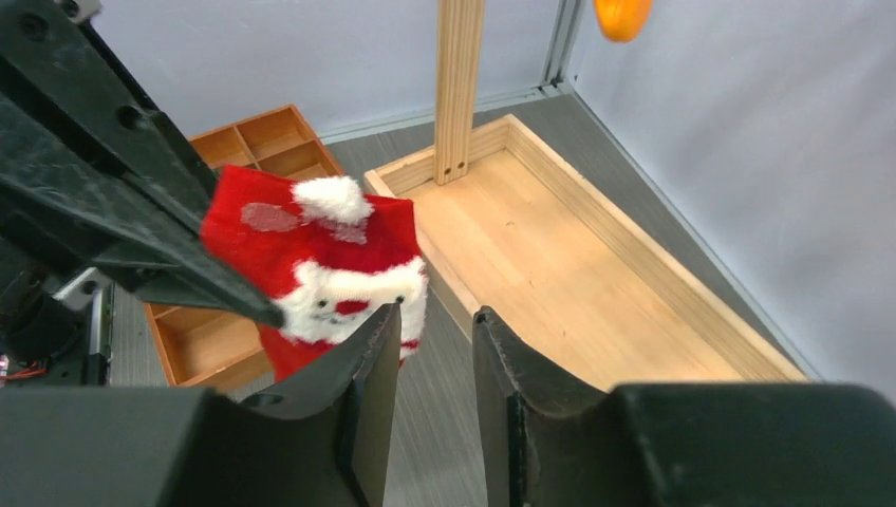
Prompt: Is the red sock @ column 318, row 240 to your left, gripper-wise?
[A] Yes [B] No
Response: A

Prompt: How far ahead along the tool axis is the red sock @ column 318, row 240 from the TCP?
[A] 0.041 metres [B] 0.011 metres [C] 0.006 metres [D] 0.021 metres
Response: D

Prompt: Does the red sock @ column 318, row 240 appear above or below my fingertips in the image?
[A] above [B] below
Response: A

